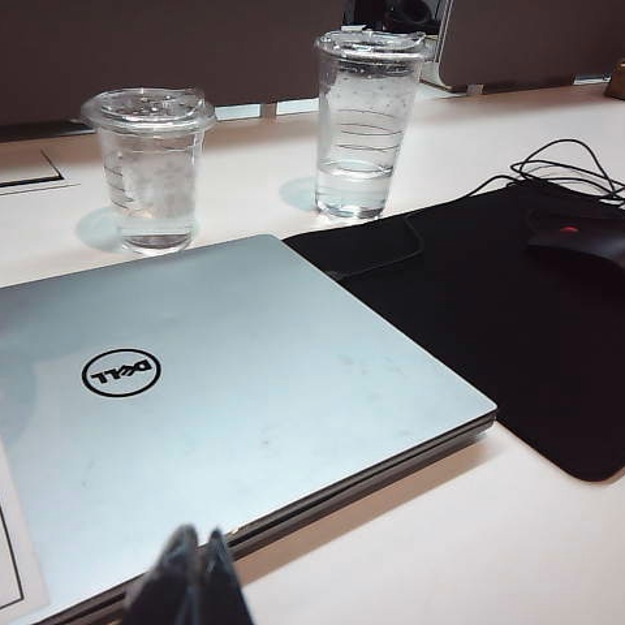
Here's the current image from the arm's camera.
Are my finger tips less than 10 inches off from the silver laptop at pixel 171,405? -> Yes.
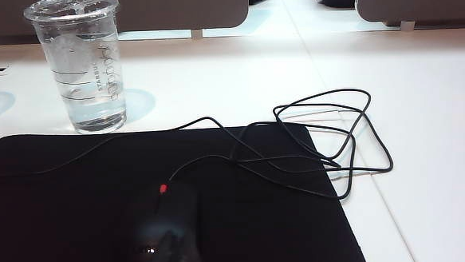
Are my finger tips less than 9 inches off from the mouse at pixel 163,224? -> Yes.
